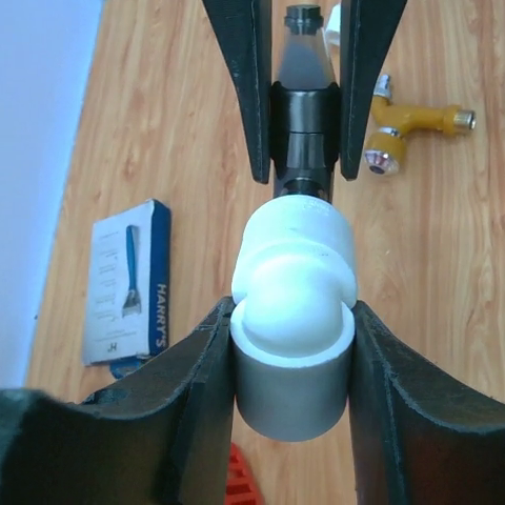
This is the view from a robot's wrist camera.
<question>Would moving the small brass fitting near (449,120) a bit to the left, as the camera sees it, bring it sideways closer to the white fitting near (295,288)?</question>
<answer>Yes.</answer>
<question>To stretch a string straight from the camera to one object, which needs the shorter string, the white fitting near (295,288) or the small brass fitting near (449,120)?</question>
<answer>The white fitting.</answer>
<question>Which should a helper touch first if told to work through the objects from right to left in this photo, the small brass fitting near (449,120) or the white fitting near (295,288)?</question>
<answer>The small brass fitting.</answer>
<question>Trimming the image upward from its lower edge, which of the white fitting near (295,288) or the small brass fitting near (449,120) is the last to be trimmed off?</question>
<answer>The small brass fitting.</answer>
